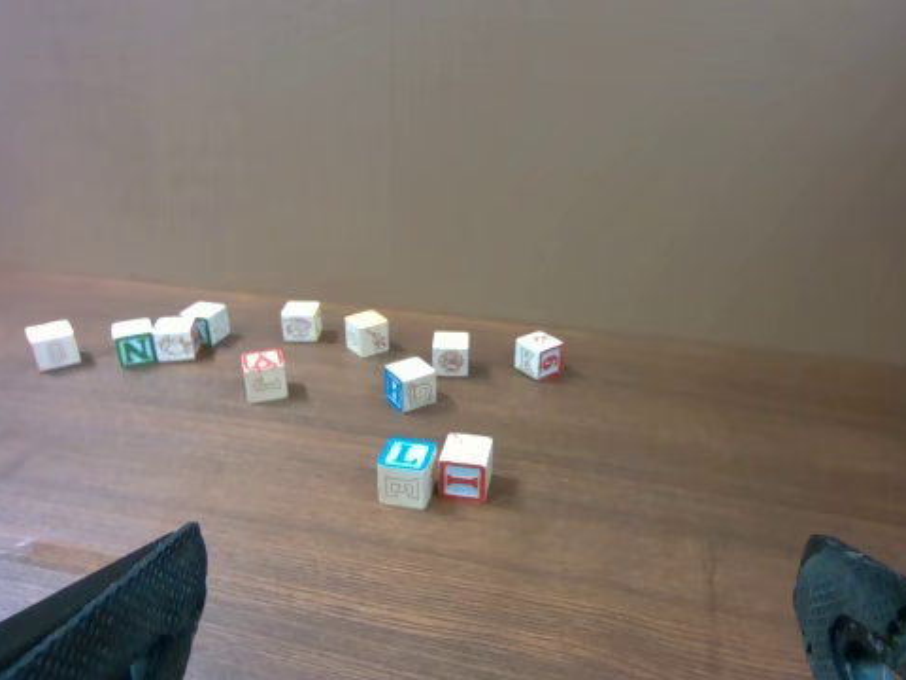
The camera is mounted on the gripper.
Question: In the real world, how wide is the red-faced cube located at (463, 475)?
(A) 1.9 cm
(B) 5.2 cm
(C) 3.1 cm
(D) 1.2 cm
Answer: C

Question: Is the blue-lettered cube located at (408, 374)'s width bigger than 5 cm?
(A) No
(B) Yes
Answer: A

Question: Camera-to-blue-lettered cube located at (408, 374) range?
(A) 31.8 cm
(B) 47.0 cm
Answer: B

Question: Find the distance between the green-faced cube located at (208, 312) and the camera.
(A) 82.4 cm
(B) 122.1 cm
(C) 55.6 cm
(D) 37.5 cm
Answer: C

